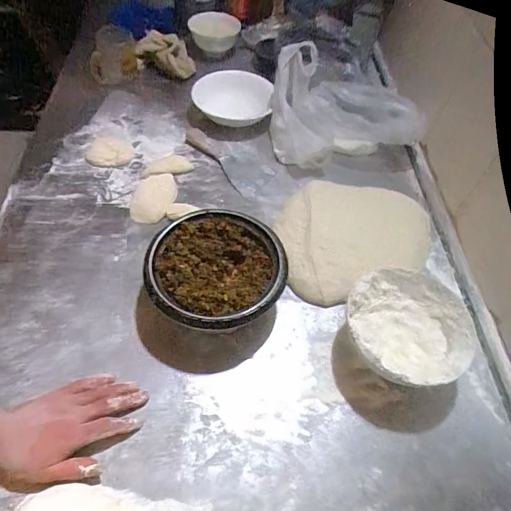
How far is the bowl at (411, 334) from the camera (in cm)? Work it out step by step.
Endpoints: (347, 325), (474, 325)
True size ≈ 17.6 cm
Size in pixels = 474 - 347 = 127 px
Focal length ≈ 410 px
Depth = focal length · true size / size in pixels = 410 · 17.6 / 127 = 56.8 cm
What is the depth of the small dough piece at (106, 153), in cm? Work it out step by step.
Endpoints: (85, 152), (134, 152)
True size ≈ 10.1 cm
Size in pixels = 134 - 85 = 49 px
Depth = focal length · true size / size in pixels = 410 · 10.1 / 49 = 84.5 cm
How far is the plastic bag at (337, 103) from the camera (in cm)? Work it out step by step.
Endpoints: (270, 119), (424, 119)
True size ≈ 30.4 cm
Size in pixels = 424 - 270 = 154 px
Depth = focal length · true size / size in pixels = 410 · 30.4 / 154 = 80.9 cm
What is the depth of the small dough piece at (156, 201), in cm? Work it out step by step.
Endpoints: (153, 175), (153, 223)
True size ≈ 8.8 cm
Size in pixels = 223 - 175 = 48 px
Depth = focal length · true size / size in pixels = 410 · 8.8 / 48 = 75.2 cm
